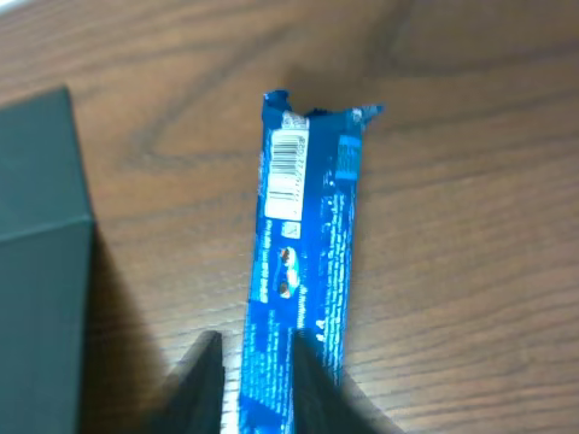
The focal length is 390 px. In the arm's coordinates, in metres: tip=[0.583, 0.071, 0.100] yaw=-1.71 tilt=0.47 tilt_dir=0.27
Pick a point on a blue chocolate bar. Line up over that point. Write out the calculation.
Blue chocolate bar: at (313, 142)
Going straight down, the gripper lands at: (284, 302)
Gap right in the picture ≈ 0.010 m
Gap up in the picture ≈ 0.063 m
Picture right, in the arm's axes = (cos(yaw), sin(yaw)) = (cos(-1.71), sin(-1.71)) = (-0.139, -0.990)
Picture up, in the arm's axes = (-sin(yaw), cos(yaw)) = (0.990, -0.139)
Move = gap right · picture right + gap up · picture up = 0.010 · (-0.139, -0.990) + 0.063 · (0.990, -0.139) = (0.061, -0.019) m
Target = tip + move = (0.583, 0.071) + (0.061, -0.019) = (0.644, 0.052) m
Distance to move = √(0.061² + (-0.019)²) = 0.064 m
Already lined up (within 0.02 m)? 0.064 ≥ 0.02, so no
